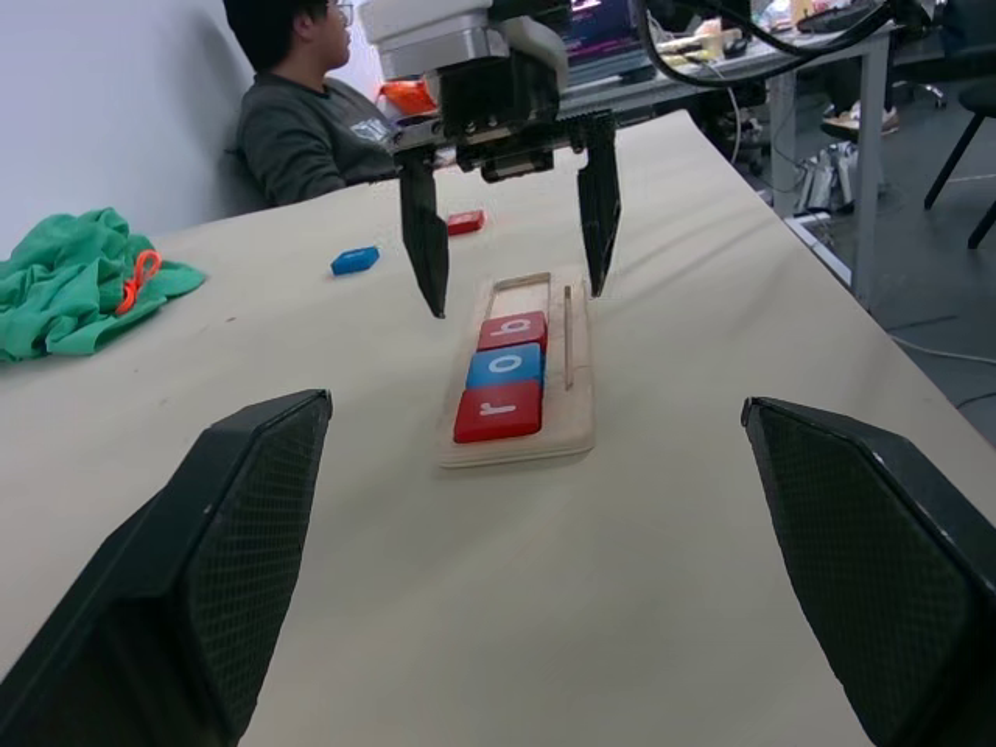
the red tile at pixel <492, 413> width (cm) ... 3.1
Distance (the red tile at pixel <492, 413>, the blue block at pixel <509, 364>) (cm) ... 3.1
